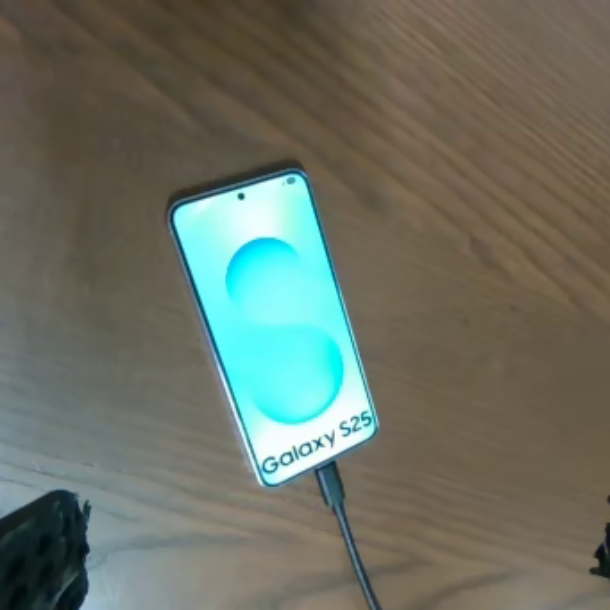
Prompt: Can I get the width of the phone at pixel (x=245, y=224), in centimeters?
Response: 6.8

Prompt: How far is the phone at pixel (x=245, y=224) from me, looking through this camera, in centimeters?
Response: 26.7

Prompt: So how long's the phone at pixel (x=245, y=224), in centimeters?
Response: 14.4

